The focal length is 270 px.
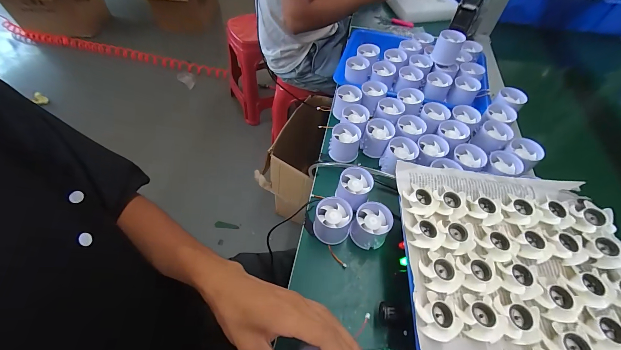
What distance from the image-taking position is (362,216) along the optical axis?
0.41 m

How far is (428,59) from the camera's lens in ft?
2.04

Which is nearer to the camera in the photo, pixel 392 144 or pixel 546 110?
pixel 392 144

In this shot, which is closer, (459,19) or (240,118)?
(459,19)

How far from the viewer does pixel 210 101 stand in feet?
6.80

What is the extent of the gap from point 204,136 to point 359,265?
83.22 inches

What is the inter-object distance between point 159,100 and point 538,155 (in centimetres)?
233.3

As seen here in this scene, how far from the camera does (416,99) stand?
0.56 m

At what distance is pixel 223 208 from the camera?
7.692 ft

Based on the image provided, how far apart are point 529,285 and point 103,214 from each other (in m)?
0.47

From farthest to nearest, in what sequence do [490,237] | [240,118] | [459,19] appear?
[240,118], [459,19], [490,237]

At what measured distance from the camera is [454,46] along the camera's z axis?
590 millimetres

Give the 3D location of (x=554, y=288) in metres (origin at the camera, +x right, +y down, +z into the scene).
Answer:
(0.259, 0.120, 0.291)

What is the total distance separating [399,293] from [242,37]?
1342 millimetres

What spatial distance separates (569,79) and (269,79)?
1.47 m

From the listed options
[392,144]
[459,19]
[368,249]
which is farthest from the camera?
[459,19]

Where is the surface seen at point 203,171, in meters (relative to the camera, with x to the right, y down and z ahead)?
(-0.915, -0.027, 2.345)

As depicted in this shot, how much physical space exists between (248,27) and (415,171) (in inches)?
49.29

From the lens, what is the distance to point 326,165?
0.49m

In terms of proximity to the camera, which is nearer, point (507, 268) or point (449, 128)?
point (507, 268)

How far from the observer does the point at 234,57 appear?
156.2 cm

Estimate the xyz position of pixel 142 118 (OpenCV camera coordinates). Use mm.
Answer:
(-1335, -452, 2183)

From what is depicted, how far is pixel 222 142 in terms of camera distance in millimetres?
2247
